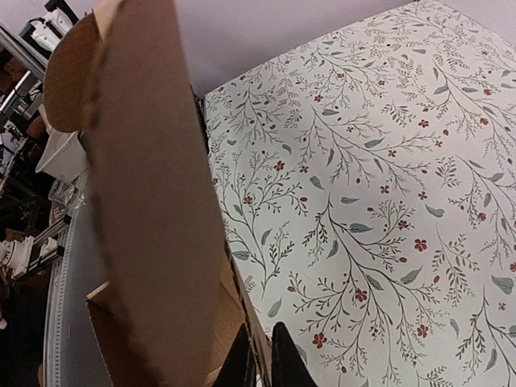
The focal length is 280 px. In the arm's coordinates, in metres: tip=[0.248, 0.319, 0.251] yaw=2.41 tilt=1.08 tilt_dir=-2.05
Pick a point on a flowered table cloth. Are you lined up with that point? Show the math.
Flowered table cloth: at (363, 155)
Where the gripper would land if it went straight down: (351, 342)
Gap right in the picture ≈ 0.061 m
Gap up in the picture ≈ 0.258 m
Picture right, in the arm's axes = (cos(yaw), sin(yaw)) = (cos(2.41), sin(2.41)) = (-0.744, 0.668)
Picture up, in the arm's axes = (-sin(yaw), cos(yaw)) = (-0.668, -0.744)
Move = gap right · picture right + gap up · picture up = 0.061 · (-0.744, 0.668) + 0.258 · (-0.668, -0.744) = (-0.218, -0.151) m
Goal = tip + move = (0.248, 0.319) + (-0.218, -0.151) = (0.030, 0.168) m
Length of the move = √((-0.218)² + (-0.151)²) = 0.265 m
Lined up (within 0.02 m)? 0.265 ≥ 0.02, so no
